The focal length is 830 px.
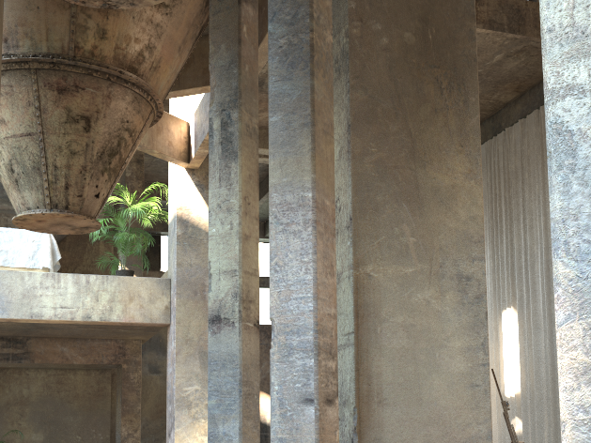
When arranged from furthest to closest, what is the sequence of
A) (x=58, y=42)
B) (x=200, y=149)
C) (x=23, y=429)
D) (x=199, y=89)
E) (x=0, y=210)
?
(x=23, y=429) > (x=0, y=210) > (x=200, y=149) > (x=199, y=89) > (x=58, y=42)

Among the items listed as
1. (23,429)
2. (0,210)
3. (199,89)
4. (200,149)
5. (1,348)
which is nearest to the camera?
(199,89)

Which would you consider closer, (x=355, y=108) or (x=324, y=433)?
(x=324, y=433)

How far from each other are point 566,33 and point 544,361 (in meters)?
15.9

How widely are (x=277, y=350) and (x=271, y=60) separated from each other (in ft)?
6.11

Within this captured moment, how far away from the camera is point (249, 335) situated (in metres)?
6.74

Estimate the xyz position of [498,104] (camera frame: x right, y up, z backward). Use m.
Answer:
(4.85, 2.77, -20.15)

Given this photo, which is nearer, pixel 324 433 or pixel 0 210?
pixel 324 433

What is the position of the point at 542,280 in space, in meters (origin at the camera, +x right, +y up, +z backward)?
(5.35, -1.27, -17.75)

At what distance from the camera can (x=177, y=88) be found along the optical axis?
400 inches

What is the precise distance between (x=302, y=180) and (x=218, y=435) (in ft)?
8.15

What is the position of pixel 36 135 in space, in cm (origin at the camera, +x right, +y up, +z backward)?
(-233, 76, -764)

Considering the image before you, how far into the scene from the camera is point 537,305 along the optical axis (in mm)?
17844

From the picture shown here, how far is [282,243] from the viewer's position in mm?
5114

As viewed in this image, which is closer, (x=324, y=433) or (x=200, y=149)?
(x=324, y=433)

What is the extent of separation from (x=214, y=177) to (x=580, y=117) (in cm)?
487

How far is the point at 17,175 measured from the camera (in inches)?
306

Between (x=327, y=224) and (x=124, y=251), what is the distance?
887cm

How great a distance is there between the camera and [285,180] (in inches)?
205

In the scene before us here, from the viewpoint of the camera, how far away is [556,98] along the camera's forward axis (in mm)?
2497

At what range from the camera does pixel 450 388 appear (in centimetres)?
590

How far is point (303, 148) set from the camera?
520cm

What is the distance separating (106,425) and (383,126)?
76.7 ft
